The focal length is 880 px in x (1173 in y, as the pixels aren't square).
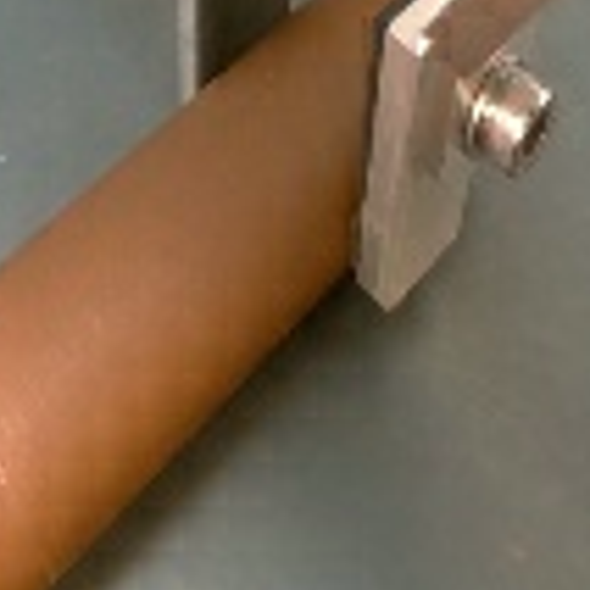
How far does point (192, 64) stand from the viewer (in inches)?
6.12

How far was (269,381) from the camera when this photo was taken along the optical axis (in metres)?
0.143

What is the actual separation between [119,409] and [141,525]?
1.5 centimetres

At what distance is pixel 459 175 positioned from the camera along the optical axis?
0.139 meters

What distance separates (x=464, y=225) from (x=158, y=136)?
2.23 inches

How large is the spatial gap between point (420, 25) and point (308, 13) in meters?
0.045

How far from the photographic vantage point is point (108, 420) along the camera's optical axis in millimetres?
122

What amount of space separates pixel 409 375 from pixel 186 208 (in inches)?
1.65

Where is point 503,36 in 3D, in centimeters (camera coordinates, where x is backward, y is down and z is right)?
(-12.4, -2.7, 2.9)

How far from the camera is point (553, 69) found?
181 millimetres

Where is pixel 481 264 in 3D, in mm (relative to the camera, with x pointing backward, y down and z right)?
(-156, -4, 33)

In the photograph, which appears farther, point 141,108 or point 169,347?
point 141,108

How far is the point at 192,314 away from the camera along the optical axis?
0.427ft

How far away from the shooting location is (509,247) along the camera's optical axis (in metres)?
0.158

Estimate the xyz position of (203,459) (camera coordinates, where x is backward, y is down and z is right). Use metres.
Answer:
(-0.135, 0.019, -0.014)

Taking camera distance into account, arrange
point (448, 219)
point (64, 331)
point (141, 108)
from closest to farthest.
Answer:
point (64, 331) → point (448, 219) → point (141, 108)

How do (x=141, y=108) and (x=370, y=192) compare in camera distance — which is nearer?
(x=370, y=192)

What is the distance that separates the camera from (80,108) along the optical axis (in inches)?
6.71

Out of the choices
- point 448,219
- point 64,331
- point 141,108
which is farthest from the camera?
point 141,108

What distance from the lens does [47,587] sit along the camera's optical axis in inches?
4.84

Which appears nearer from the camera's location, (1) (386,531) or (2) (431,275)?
(1) (386,531)

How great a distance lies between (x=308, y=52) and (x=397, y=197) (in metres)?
0.032
